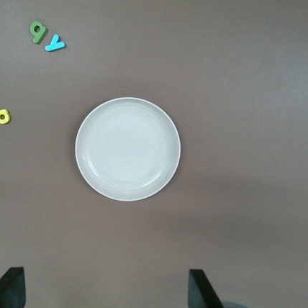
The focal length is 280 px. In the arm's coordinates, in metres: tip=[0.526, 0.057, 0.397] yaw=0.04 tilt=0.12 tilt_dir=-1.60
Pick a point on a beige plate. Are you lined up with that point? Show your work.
Beige plate: at (127, 149)
Spot straight below the gripper: (121, 157)
Error right in the picture ~ 0.011 m
Error up in the picture ~ 0.016 m
Picture right, in the arm's axes = (cos(yaw), sin(yaw)) = (cos(0.04), sin(0.04)) = (0.999, 0.040)
Picture up, in the arm's axes = (-sin(yaw), cos(yaw)) = (-0.040, 0.999)
Move = error right * picture right + error up * picture up = 0.011 * (0.999, 0.040) + 0.016 * (-0.040, 0.999) = (0.010, 0.016) m
New position = tip + move = (0.526, 0.057) + (0.010, 0.016) = (0.536, 0.073) m
Length of the move = sqrt(0.010**2 + 0.016**2) = 0.019 m
Lined up (within 0.02 m)? 0.019 < 0.02, so yes
